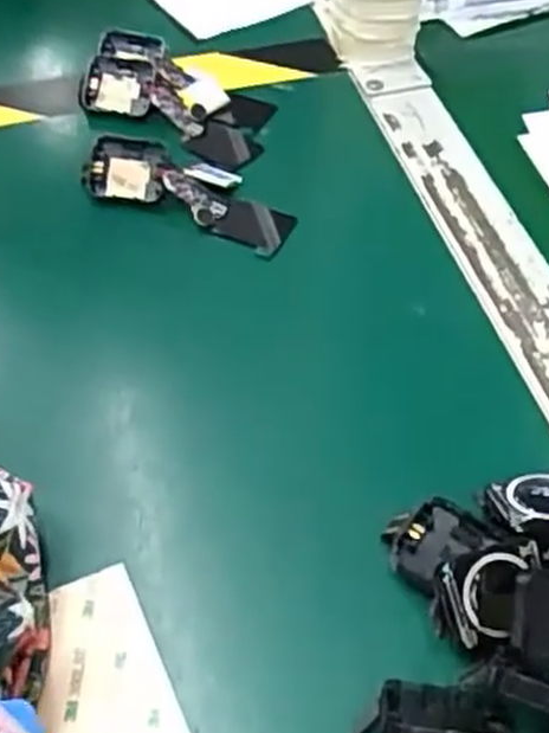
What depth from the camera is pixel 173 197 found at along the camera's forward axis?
45.6 centimetres

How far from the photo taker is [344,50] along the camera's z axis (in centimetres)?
54.0

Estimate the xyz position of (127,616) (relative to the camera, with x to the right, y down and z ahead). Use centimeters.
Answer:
(-5.3, 9.1, 31.9)

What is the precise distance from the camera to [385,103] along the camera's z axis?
1.709 feet

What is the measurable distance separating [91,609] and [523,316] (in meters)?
0.233

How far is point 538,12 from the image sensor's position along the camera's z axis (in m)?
0.599

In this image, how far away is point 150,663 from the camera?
1.009 ft

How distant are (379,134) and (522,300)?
0.137 meters

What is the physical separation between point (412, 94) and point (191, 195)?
0.157m

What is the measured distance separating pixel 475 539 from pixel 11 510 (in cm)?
16.8

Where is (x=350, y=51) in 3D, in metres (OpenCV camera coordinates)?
(0.045, -0.186, 0.539)

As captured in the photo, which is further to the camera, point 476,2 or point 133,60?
point 476,2

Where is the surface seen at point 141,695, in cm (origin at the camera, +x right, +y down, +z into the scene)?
(-4.6, 11.3, 30.0)

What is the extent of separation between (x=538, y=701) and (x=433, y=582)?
55mm

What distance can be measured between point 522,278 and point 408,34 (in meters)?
0.189

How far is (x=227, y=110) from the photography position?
51.0 cm

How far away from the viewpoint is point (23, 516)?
0.311 metres

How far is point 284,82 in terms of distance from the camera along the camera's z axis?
53.4cm

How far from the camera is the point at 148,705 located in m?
0.297
